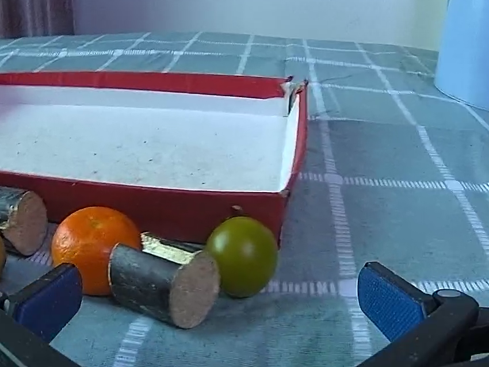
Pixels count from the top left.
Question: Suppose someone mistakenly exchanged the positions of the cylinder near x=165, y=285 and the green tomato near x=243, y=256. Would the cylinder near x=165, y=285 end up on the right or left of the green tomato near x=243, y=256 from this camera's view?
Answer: right

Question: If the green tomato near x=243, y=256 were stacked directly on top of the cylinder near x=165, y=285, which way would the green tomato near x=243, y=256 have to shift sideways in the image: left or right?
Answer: left

